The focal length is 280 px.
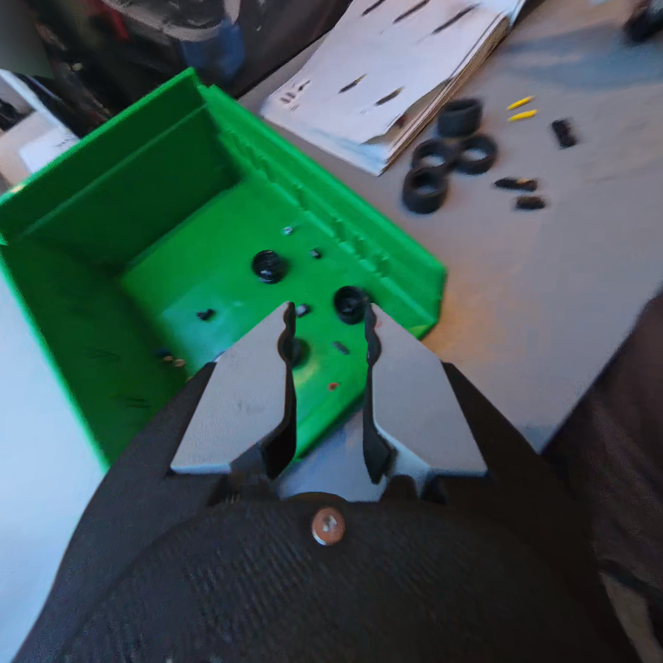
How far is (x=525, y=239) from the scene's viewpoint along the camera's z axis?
0.873ft

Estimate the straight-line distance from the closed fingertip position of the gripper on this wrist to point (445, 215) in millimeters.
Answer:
204

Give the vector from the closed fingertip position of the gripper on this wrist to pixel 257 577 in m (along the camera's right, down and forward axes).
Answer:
(-0.011, 0.054, -0.108)

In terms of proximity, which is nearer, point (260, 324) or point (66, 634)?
point (66, 634)

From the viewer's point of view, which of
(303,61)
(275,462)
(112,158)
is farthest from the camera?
(303,61)

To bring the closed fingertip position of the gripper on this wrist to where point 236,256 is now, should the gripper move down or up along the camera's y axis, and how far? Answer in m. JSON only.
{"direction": "up", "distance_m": 0.065}

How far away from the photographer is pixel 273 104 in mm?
353

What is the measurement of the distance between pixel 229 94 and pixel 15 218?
28.4 centimetres

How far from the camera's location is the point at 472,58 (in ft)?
1.021

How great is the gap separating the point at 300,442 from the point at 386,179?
282 millimetres

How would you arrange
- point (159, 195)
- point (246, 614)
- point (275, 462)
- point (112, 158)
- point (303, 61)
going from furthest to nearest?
point (303, 61) > point (159, 195) > point (112, 158) > point (275, 462) > point (246, 614)

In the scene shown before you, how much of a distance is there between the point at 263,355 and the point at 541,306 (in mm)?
259

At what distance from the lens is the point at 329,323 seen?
0.857 feet

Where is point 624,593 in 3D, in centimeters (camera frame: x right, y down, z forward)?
(41.1, 36.7, 39.0)

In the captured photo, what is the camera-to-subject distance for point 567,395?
0.728 ft

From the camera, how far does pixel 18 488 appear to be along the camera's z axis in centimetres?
25.3

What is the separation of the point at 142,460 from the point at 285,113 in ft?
1.358

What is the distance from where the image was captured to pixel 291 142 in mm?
339

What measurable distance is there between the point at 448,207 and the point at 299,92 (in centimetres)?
24.7

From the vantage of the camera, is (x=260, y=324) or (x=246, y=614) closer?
(x=246, y=614)

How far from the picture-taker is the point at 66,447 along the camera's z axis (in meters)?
0.259

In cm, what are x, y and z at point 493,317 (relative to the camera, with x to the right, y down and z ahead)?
(14.4, -1.3, 24.8)

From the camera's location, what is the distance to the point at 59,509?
243mm

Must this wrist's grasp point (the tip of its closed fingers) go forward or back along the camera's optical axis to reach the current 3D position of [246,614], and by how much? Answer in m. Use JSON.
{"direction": "back", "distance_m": 0.112}

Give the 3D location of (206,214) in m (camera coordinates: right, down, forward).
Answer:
(-0.143, -0.134, 0.318)

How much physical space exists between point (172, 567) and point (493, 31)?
50.3cm

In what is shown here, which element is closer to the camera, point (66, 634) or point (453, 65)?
point (66, 634)
